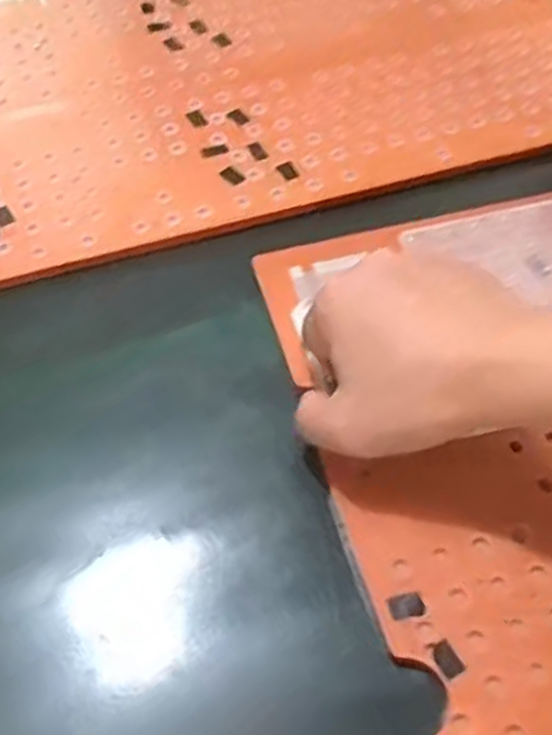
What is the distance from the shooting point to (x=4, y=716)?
0.315 m

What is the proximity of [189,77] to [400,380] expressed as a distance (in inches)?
12.11

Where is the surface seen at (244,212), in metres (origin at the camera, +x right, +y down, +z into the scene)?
(-0.018, -0.090, 0.457)

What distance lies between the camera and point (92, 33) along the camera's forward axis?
55.1 cm

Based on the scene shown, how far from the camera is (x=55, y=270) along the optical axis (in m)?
0.435

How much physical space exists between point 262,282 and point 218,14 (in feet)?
0.807

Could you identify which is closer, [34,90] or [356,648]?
[356,648]

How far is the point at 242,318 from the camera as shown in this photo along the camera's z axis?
425mm

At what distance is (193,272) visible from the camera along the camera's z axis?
438mm

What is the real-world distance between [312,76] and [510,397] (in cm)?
32.0

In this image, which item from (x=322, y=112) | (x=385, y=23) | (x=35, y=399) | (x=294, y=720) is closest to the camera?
(x=294, y=720)

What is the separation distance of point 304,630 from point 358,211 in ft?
0.792

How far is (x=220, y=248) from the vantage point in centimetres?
44.4

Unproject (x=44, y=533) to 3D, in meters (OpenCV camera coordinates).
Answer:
(-0.109, 0.079, 0.367)

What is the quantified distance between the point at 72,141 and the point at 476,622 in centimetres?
36.2

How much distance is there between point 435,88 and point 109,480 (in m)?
0.329

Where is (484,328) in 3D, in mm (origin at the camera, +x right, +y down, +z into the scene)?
(81, -15, 307)

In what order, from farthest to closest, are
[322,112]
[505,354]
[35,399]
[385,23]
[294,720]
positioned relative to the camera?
[385,23] → [322,112] → [35,399] → [294,720] → [505,354]

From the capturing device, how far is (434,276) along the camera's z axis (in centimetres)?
33.8

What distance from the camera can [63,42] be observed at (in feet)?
1.792

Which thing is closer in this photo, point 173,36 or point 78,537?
point 78,537

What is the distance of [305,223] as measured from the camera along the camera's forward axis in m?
0.458

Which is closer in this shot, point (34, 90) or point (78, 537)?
point (78, 537)
